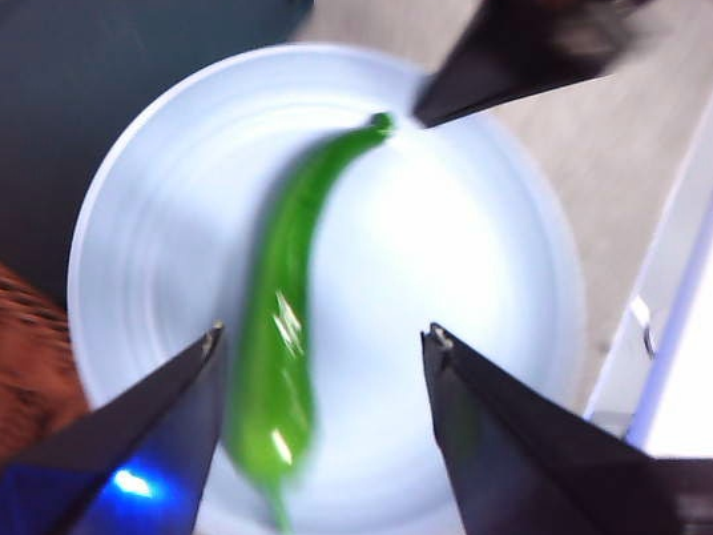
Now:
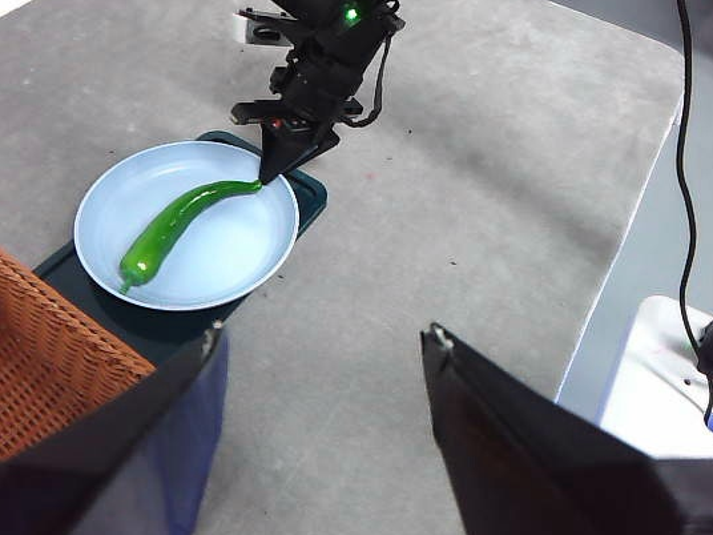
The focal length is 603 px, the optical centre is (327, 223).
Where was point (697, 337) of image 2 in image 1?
out of view
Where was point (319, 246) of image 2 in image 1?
hidden
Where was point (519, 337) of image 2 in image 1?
[594, 222]
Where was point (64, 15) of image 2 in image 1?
out of view
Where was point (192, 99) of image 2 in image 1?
out of view
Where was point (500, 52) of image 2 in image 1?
out of view
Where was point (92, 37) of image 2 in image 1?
out of view
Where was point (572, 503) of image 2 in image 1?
on the gripper
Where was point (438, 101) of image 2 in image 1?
out of view
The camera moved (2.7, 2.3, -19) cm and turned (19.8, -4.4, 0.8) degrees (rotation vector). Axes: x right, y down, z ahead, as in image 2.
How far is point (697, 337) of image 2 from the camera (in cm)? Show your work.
In image 1: out of view, so can't triangulate
Estimated depth ~ 54.9 cm
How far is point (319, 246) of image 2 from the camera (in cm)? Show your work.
In image 1: hidden, so can't triangulate
Estimated depth ~ 58.0 cm
